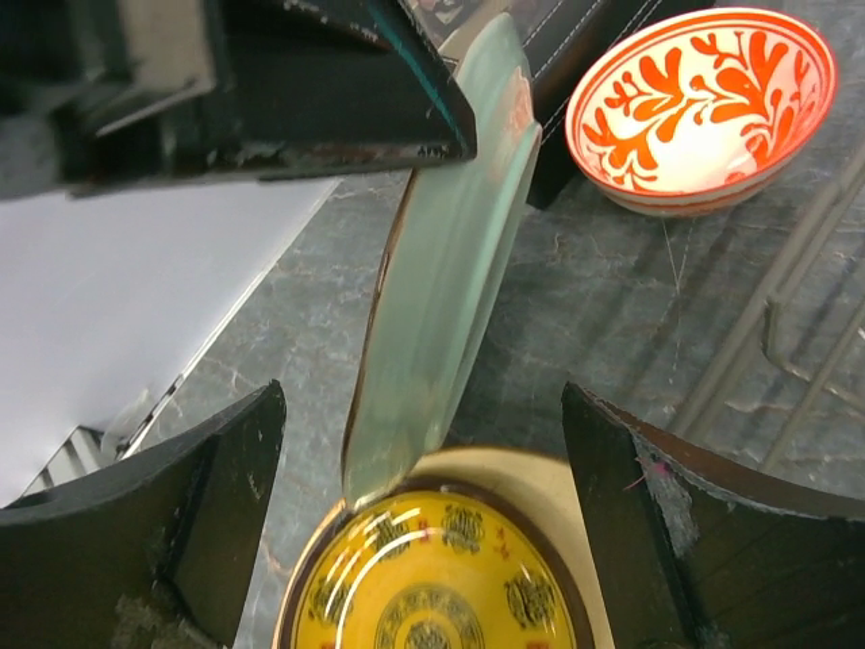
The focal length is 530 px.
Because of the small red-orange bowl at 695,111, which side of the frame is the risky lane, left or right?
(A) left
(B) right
B
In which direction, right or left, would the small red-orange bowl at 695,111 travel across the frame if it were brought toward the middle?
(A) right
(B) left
B
